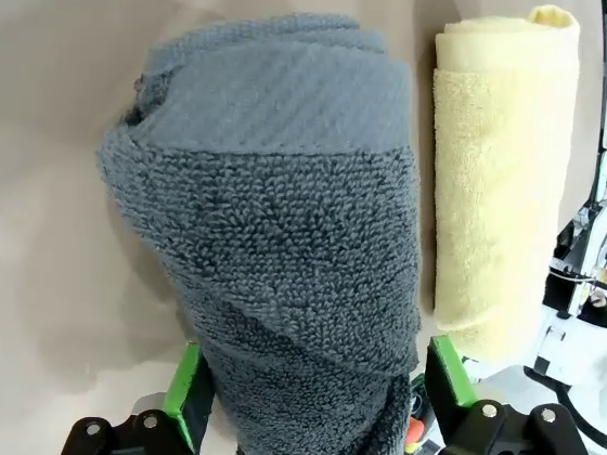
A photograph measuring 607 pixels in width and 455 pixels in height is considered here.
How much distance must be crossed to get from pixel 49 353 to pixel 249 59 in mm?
118

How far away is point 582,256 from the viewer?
1427 mm

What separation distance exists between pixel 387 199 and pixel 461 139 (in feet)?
0.39

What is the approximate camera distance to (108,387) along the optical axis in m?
0.13

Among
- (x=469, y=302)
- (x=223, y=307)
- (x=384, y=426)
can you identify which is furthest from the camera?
(x=469, y=302)

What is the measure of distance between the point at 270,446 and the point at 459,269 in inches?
5.92

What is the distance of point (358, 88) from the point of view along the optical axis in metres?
0.08

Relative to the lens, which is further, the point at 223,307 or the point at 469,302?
the point at 469,302

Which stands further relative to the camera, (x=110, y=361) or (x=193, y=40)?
(x=110, y=361)

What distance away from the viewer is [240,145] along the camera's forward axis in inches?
2.84

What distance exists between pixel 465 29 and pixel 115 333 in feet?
0.66

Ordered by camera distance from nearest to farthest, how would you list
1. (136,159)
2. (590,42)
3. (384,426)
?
(136,159) < (384,426) < (590,42)

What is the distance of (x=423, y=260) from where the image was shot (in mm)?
244

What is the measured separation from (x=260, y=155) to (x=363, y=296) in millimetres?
42

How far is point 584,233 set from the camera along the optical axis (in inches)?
54.94

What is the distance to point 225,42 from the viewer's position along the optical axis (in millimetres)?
76

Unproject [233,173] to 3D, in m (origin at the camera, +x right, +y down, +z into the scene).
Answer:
(-0.013, -0.010, 0.073)

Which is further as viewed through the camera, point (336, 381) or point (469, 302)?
point (469, 302)

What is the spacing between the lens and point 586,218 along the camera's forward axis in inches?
53.65

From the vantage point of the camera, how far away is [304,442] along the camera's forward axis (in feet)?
0.37

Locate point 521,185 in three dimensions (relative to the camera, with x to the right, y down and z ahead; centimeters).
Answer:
(10.9, -2.2, 17.6)

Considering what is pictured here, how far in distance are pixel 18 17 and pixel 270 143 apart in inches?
3.57

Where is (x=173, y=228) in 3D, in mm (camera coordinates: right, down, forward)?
(-27, 0, 78)
